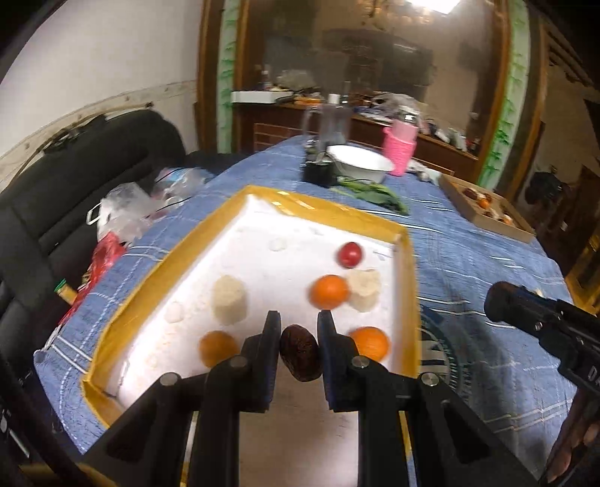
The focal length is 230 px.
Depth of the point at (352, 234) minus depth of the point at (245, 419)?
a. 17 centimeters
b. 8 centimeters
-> a
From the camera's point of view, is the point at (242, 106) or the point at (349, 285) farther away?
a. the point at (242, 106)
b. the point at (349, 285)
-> a
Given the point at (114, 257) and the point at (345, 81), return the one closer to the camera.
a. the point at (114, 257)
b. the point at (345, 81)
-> a
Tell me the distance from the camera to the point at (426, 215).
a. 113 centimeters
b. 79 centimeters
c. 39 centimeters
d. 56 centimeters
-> c
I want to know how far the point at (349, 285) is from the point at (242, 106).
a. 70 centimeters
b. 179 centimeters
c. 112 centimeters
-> c
